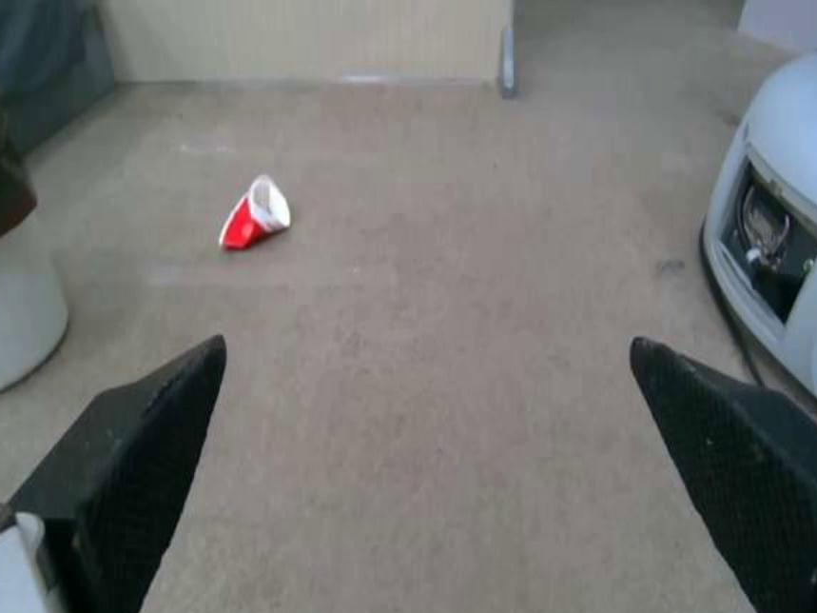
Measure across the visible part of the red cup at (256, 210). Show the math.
Actual size ≈ 12.9 cm
Edge pixels: (223, 227), (284, 197)
Apparent size = √((284 - 223)² + (227 - 197)²) = 68 px
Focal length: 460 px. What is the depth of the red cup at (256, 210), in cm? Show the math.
Depth = focal length × actual size / apparent size = 460 × 12.9 / 68 = 87.3 cm
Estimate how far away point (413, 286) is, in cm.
77.9
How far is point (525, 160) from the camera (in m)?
1.092
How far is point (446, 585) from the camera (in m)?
0.450
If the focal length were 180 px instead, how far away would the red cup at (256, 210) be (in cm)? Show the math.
Depth = focal length × actual size / apparent size = 180 × 12.9 / 68 = 34.1 cm
